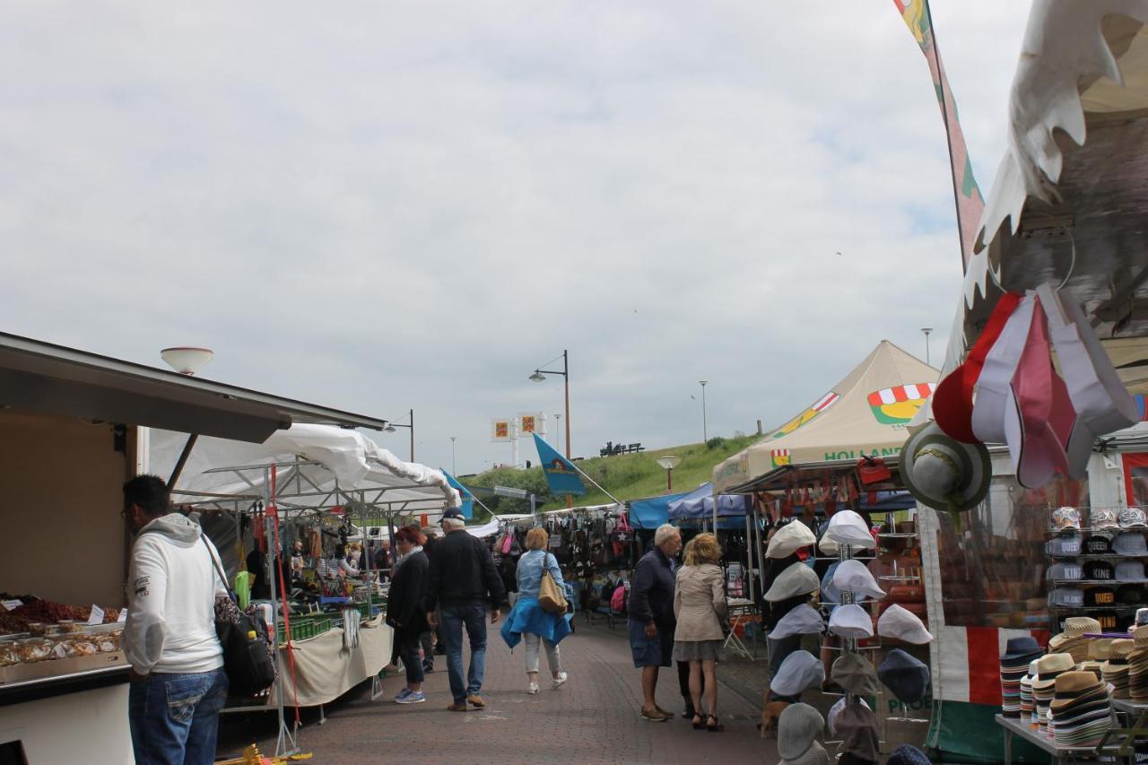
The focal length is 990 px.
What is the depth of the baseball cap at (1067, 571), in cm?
753.5
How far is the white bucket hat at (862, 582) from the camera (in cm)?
684.4
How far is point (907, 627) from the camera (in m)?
6.695
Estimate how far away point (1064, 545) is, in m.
7.594
